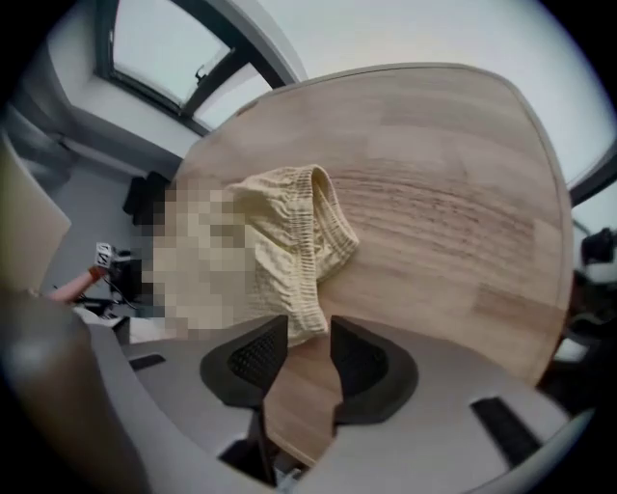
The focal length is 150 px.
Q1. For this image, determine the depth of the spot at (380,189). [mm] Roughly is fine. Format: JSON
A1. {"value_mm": 130}

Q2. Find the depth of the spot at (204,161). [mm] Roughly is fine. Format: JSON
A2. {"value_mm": 406}

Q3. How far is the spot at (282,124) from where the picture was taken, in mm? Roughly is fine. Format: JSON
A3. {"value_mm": 230}

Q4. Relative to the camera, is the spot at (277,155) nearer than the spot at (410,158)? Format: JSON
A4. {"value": false}

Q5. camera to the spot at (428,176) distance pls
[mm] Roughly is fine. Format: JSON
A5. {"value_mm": 108}

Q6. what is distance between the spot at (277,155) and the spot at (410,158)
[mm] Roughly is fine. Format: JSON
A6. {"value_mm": 191}

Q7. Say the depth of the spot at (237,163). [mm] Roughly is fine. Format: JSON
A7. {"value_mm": 273}

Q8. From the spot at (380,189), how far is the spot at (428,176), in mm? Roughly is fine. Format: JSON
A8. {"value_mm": 51}

